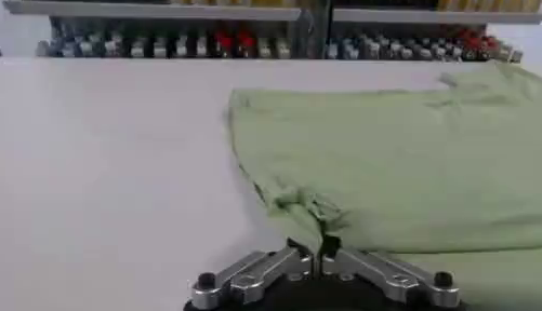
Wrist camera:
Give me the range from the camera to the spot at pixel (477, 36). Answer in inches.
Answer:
57.8in
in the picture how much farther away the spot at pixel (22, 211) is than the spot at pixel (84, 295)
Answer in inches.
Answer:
2.3in
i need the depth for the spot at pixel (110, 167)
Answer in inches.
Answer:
12.7in
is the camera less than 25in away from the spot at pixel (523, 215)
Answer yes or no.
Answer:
yes
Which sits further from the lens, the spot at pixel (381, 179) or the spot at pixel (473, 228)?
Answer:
the spot at pixel (381, 179)
